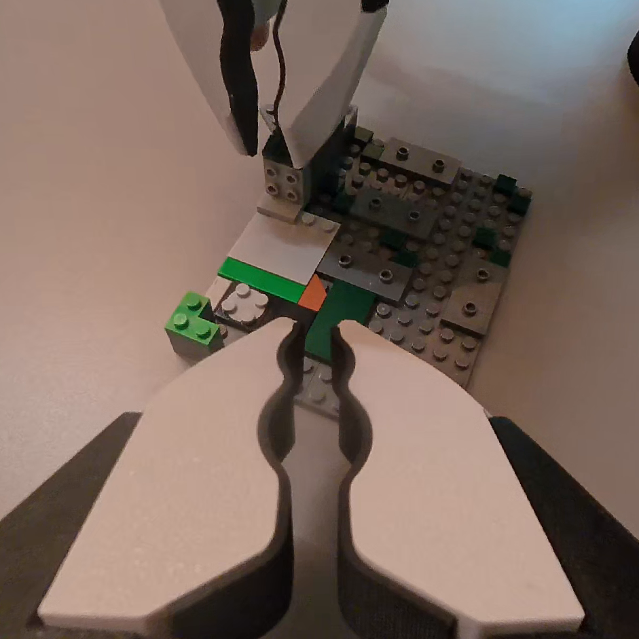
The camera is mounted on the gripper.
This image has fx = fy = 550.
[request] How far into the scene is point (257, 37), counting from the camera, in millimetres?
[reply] It's about 206 millimetres away.
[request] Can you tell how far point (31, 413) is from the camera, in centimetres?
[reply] 17.4 centimetres, roughly.
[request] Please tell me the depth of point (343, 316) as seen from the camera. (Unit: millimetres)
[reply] Depth: 192 millimetres.
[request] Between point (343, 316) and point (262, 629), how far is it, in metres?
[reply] It's about 0.129 metres.
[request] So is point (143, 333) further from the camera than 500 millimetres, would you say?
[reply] nope
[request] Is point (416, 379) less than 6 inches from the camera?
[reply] yep
